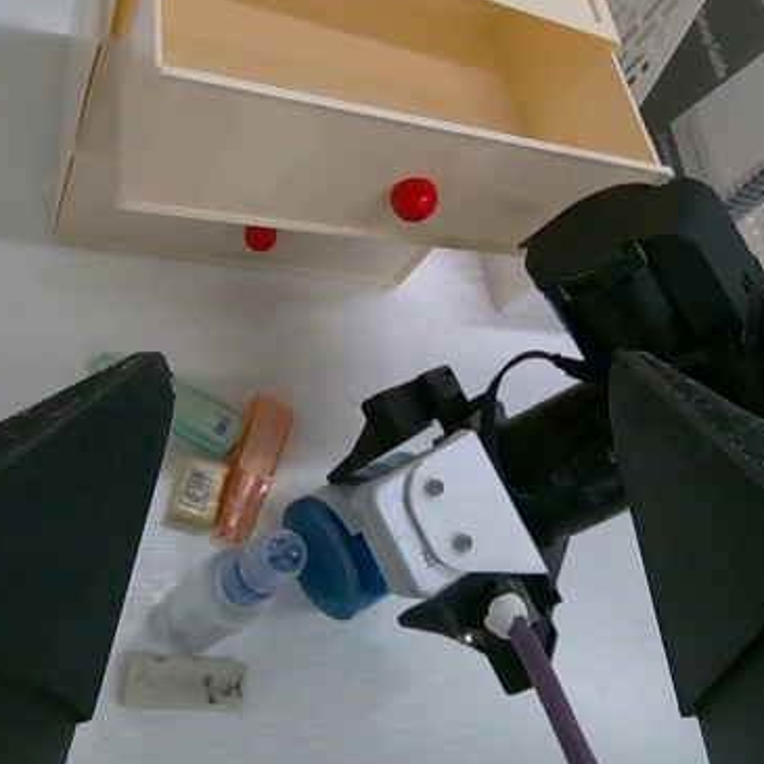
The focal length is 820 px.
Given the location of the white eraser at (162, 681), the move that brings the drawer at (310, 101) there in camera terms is 8.1 cm left, 24.6 cm down and 9.2 cm forward.
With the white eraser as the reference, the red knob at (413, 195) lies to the right in the picture.
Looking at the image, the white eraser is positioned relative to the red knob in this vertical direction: down.
